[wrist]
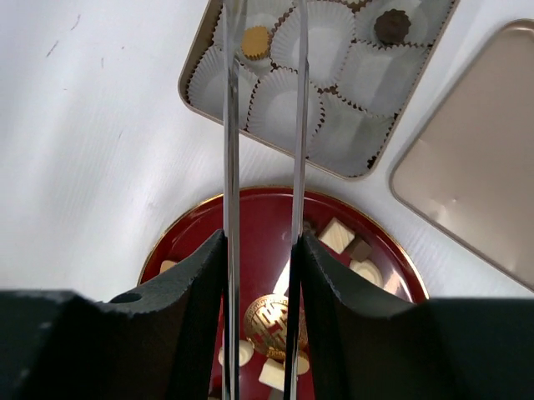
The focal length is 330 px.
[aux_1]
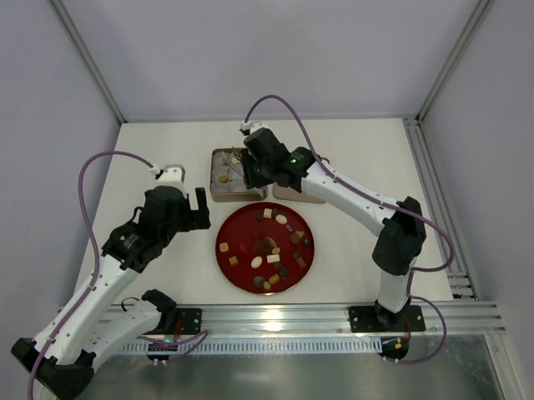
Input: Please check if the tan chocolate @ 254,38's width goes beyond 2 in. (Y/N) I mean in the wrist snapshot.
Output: N.
